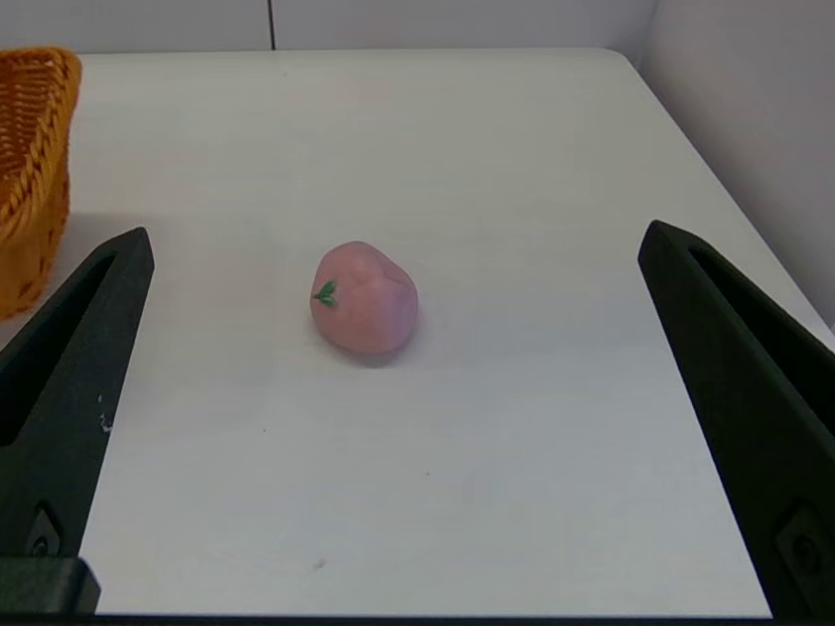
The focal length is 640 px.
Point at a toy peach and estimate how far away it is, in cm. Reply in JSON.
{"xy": [363, 299], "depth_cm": 30.8}
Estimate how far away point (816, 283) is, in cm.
41.1
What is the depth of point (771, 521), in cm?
8.3
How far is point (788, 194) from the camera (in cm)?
43.6
